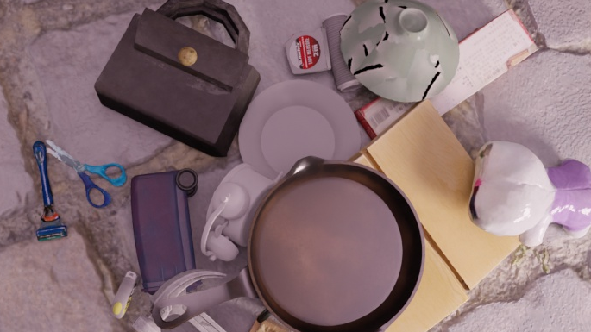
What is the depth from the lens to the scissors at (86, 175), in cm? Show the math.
Edge pixels: (46, 151), (126, 179)
Real span across the line of sight: about 11.9 cm
Span in the image = sqrt((126 - 46)^2 + (179 - 151)^2) = 85 px
Focal length: about 790 px
Depth = focal length * real span / span in the image = 790 * 11.9 / 85 = 110.6 cm
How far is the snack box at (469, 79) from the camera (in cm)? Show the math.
Edge pixels: (367, 134), (526, 28)
Real span across the line of sight: about 27.5 cm
Span in the image = sqrt((526 - 367)^2 + (134 - 28)^2) = 191 px
Depth = focal length * real span / span in the image = 790 * 27.5 / 191 = 113.7 cm
